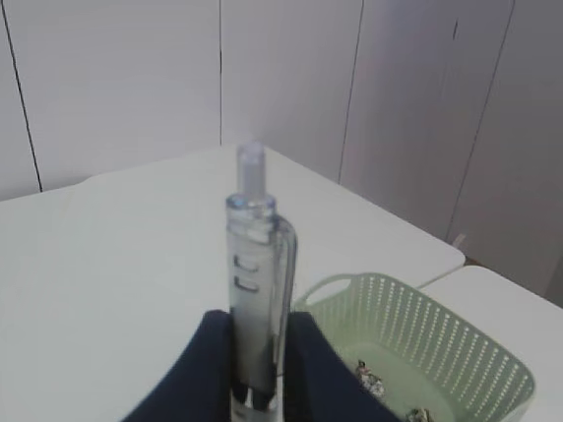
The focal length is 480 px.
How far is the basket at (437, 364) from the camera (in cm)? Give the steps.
Physical size ≈ 10.9 cm
Opposite edges: (386, 392), (445, 309)
Size in pixels = √((445 − 386)² + (392 − 309)²) = 102 px
Distance = focal length × physical size ÷ size in pixels = 480 × 10.9 ÷ 102 = 51.3 cm
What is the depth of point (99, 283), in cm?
67.5
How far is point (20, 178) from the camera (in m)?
0.90
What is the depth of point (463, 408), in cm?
49.6
